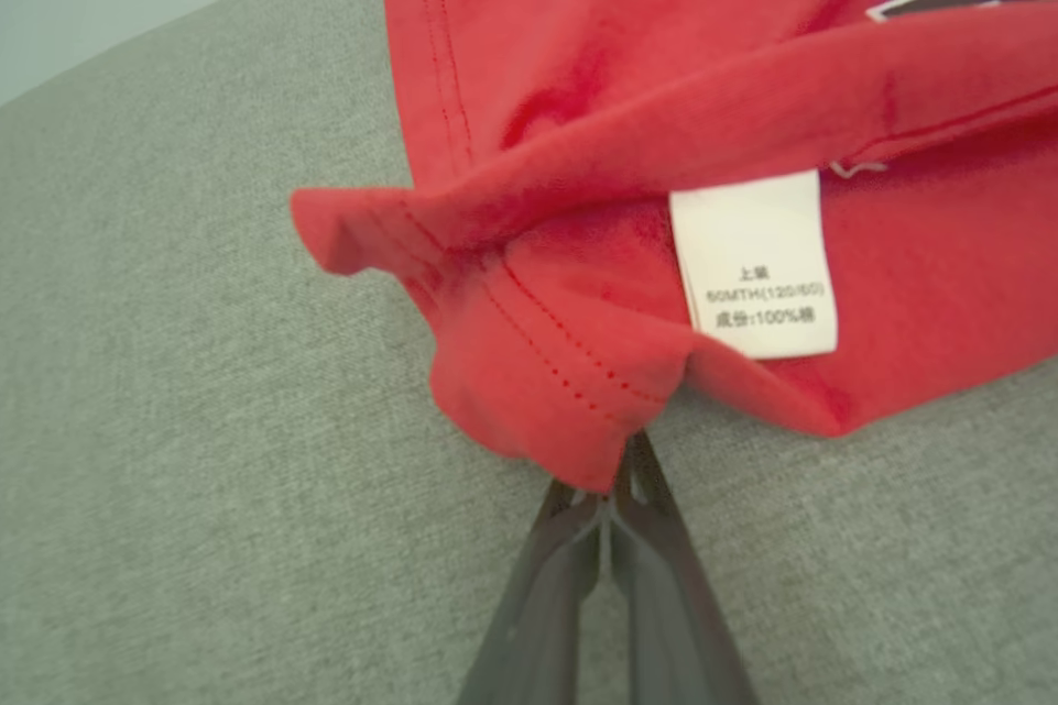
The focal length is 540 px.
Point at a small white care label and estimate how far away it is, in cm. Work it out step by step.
Pixel: (754, 264)
Edges: (743, 184), (767, 358)
Size in the image = √((767 − 743)² + (358 − 184)²) = 176 px
Real size ≈ 3.2 cm
Depth = focal length × real size / size in the image = 540 × 3.2 / 176 = 9.8 cm
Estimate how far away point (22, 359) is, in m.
0.14
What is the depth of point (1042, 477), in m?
0.09
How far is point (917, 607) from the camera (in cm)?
8.5
